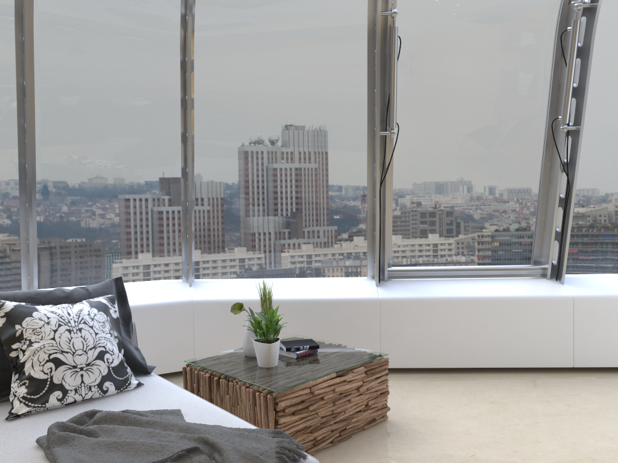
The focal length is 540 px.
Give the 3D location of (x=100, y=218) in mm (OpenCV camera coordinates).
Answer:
(-1724, -107, 4425)

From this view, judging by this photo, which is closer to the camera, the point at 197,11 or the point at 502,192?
the point at 197,11

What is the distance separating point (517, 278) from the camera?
182 inches

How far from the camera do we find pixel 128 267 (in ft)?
15.3

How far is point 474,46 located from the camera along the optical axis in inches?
166

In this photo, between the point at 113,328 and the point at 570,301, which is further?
the point at 570,301

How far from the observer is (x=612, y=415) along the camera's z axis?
342cm

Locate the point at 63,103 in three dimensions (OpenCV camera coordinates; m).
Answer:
(-1.85, -0.97, 4.03)

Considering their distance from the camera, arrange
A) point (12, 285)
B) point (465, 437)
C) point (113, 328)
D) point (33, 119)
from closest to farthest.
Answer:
point (113, 328) < point (465, 437) < point (33, 119) < point (12, 285)

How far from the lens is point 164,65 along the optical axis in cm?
429

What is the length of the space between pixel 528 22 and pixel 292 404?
3364mm

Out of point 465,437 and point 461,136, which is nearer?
point 465,437

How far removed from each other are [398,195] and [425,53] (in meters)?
1.18

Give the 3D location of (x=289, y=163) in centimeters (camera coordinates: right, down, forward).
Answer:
(-16, -58, 459)

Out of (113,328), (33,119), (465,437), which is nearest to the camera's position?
(113,328)

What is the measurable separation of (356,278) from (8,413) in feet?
10.1

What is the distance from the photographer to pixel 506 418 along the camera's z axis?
3.40 metres

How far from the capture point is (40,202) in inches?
164

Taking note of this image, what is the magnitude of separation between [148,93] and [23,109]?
2.99ft

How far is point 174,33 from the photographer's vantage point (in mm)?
4232

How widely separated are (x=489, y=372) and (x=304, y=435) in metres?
2.13

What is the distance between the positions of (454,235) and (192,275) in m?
2.39

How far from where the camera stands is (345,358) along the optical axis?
333 cm
